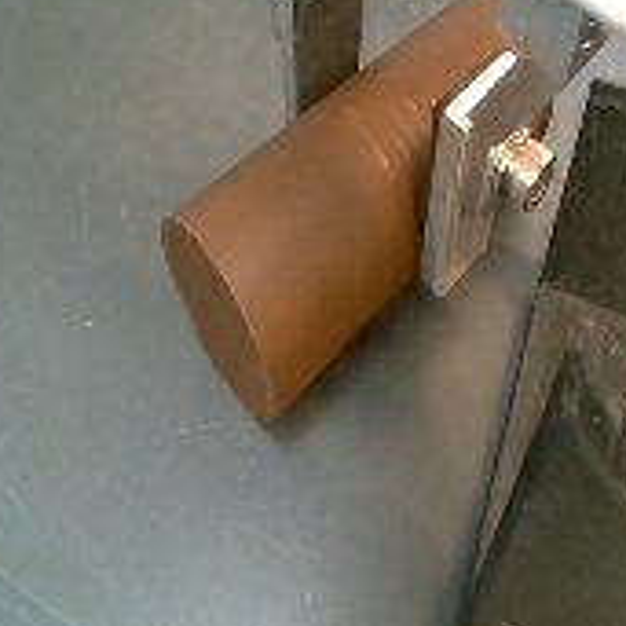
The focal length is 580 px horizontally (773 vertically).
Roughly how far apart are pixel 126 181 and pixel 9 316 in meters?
0.045

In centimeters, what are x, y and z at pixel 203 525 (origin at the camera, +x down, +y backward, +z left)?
(3.5, -12.6, 2.4)

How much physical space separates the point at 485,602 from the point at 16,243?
14.7cm

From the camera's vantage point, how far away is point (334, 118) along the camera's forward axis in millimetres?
139

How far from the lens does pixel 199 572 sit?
0.121 metres

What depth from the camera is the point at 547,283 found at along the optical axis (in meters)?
0.144

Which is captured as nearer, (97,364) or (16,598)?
(16,598)

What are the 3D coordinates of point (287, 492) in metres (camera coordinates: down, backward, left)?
(0.030, -0.129, 0.006)

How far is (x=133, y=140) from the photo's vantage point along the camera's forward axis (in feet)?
0.617

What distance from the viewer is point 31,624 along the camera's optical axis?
0.387ft

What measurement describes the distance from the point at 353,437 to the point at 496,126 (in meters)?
0.061

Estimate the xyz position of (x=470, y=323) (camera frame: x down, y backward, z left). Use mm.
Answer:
(2, -148, -41)

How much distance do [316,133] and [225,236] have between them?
3.1cm

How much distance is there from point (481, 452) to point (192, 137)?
11.8 centimetres

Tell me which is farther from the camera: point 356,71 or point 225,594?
point 356,71

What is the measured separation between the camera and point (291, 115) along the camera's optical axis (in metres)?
0.157

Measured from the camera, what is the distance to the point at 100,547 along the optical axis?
0.409 ft

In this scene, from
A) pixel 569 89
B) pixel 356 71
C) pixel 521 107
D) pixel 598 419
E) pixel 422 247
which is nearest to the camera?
pixel 598 419

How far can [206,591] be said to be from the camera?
0.119 m

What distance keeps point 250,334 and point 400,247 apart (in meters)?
0.042

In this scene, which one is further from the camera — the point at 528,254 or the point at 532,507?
the point at 528,254

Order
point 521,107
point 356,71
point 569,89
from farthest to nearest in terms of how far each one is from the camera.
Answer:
point 569,89 → point 356,71 → point 521,107

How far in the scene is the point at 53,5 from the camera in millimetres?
229
